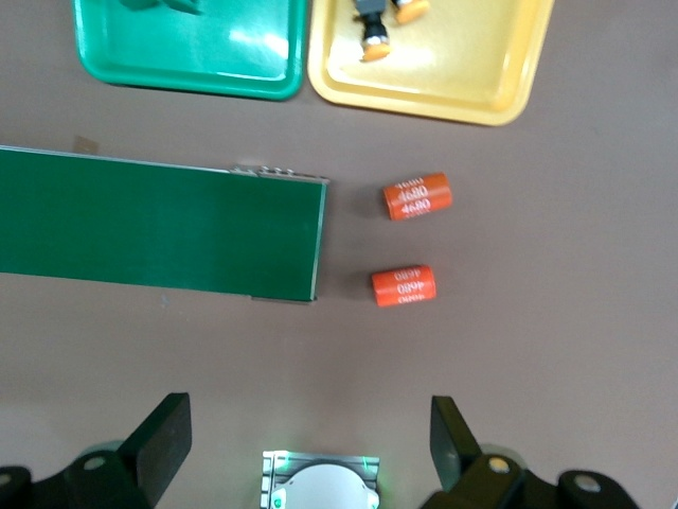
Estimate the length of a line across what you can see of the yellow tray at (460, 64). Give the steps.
Physical size ≈ 26.9 cm
Edge pixels: (308, 62), (537, 62)
Size in pixels = 537 − 308 = 229 px
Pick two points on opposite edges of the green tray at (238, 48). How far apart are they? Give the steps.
Physical size ≈ 25.3 cm
Edge pixels: (77, 49), (303, 49)
Size in pixels = 303 − 77 = 226 px
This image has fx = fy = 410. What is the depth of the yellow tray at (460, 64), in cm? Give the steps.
Depth = focal length × physical size ÷ size in pixels = 410 × 26.9 ÷ 229 = 48.2 cm
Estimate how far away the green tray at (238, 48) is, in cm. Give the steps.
Depth = focal length × physical size ÷ size in pixels = 410 × 25.3 ÷ 226 = 45.9 cm
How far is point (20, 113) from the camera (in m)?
0.497
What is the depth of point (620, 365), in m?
0.656
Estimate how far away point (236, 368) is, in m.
0.629
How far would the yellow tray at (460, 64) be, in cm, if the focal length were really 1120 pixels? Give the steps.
Depth = focal length × physical size ÷ size in pixels = 1120 × 26.9 ÷ 229 = 131.6 cm
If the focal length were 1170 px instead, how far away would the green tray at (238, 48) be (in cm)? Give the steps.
Depth = focal length × physical size ÷ size in pixels = 1170 × 25.3 ÷ 226 = 131.0 cm
